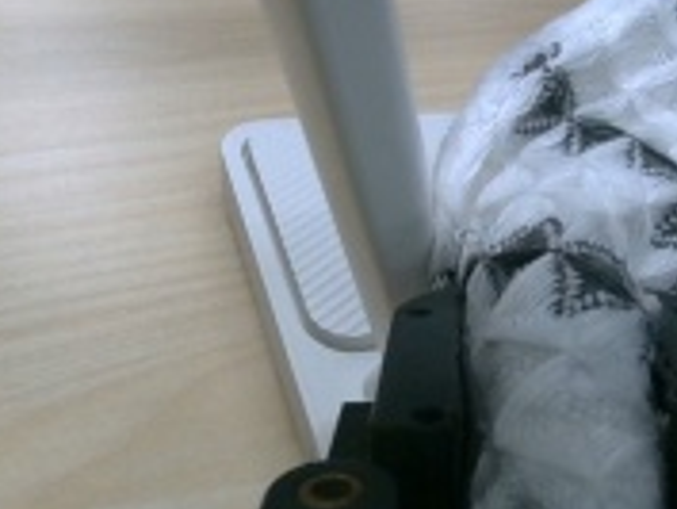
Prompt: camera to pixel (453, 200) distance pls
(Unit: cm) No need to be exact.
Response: 12 cm.

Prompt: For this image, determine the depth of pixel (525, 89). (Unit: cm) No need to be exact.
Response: 12 cm or so.

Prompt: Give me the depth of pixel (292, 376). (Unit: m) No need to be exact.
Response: 0.20 m.

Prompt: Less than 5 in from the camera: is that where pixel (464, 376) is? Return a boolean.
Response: True

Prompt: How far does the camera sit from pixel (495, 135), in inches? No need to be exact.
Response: I'd say 5 in.

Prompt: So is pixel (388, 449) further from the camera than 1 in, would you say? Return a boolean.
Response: True

